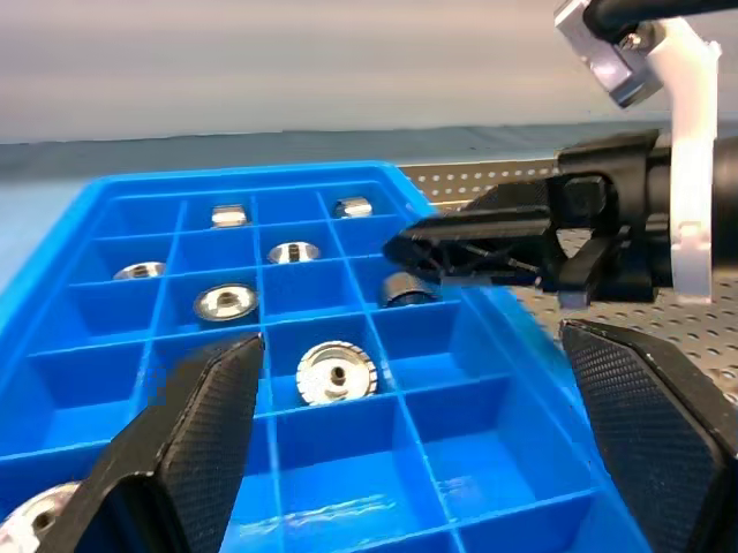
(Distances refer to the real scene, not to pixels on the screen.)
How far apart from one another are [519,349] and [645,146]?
3.53 inches

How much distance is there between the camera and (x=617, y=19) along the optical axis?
0.14 metres

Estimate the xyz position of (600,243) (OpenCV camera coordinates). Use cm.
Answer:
(8.1, -1.3, 16.1)

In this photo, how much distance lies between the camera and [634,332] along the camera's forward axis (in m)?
0.09

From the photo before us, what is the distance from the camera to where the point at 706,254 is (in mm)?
136

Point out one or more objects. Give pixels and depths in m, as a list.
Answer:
- roller (404,289): 0.248 m

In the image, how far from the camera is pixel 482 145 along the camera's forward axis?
0.64m

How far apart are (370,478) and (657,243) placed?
0.475 ft

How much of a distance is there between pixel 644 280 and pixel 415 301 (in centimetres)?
11.4

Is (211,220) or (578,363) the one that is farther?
(211,220)

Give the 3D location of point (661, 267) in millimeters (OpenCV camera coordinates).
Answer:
(97, -4, 150)

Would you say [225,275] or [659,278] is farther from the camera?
[225,275]

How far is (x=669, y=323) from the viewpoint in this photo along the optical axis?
32.5 cm

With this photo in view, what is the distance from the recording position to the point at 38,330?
7.79 inches

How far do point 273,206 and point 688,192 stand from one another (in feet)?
0.86

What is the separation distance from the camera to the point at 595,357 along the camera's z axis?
90 mm

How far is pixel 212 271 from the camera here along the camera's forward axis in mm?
250

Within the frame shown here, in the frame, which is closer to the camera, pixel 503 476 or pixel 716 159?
pixel 716 159
